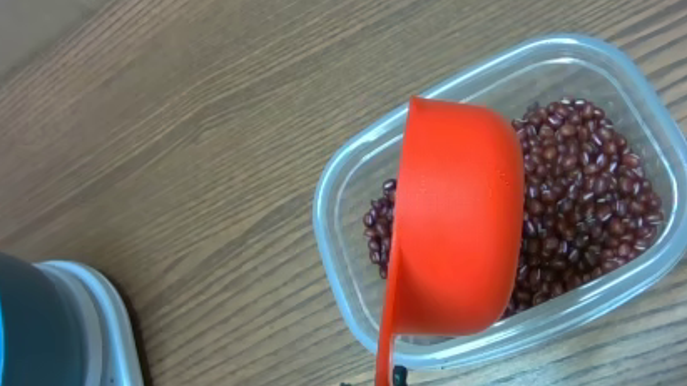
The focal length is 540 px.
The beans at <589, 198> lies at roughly 9 inches from the camera.
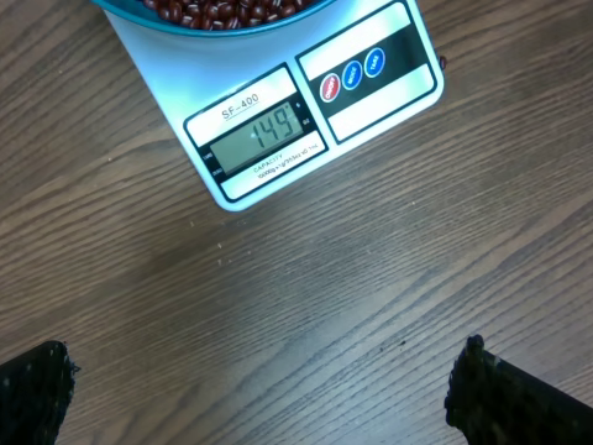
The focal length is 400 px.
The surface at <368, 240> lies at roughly 11 inches from the camera.
